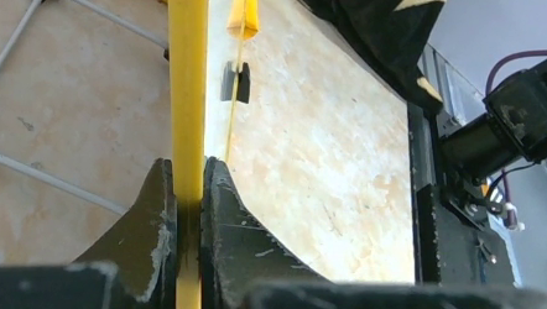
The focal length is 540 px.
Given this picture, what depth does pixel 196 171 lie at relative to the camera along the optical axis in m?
0.106

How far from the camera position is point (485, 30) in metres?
0.897

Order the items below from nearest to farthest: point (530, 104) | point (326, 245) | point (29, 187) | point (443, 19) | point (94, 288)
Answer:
1. point (94, 288)
2. point (29, 187)
3. point (326, 245)
4. point (530, 104)
5. point (443, 19)

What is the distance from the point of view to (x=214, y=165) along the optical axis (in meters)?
0.140

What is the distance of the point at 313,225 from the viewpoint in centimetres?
41.1

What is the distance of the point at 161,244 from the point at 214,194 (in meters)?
0.027

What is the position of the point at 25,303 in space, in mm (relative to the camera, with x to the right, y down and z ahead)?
(-15, 9, 31)

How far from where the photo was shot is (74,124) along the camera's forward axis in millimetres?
301

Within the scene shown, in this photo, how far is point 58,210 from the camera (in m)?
0.265

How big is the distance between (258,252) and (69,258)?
0.655ft

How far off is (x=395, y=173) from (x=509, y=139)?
14.6cm

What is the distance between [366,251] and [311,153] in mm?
89

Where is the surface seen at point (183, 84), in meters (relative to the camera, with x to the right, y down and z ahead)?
(-0.016, -0.012, 0.093)

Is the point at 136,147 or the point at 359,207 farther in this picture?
the point at 359,207

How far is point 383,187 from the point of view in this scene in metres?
0.524

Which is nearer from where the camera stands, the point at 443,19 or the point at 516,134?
the point at 516,134

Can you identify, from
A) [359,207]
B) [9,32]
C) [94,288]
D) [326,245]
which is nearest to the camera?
[94,288]

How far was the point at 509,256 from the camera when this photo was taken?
62.2 cm

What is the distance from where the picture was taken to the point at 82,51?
0.337m

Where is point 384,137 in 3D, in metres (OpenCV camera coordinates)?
(0.114, -0.019, 0.591)

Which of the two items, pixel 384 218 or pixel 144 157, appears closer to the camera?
pixel 144 157

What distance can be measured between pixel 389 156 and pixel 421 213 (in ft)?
0.208

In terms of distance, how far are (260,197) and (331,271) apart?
73 mm
